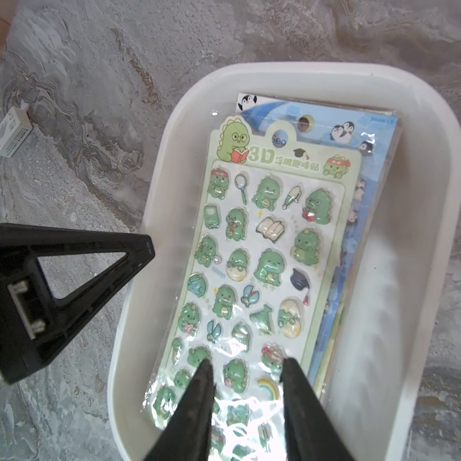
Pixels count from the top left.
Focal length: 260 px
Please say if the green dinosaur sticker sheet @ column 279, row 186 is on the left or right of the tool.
Right
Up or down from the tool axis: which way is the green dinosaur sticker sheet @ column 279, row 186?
Up
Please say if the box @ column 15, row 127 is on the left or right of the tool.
Left
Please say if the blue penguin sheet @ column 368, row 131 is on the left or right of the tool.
Right
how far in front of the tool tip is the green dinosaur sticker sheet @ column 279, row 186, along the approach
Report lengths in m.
0.090 m
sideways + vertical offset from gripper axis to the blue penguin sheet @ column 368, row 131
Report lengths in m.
Right 0.061 m; up 0.069 m
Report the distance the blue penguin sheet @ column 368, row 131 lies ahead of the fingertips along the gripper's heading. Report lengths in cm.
8.4 cm
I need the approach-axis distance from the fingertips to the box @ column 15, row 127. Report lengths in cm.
28.1 cm
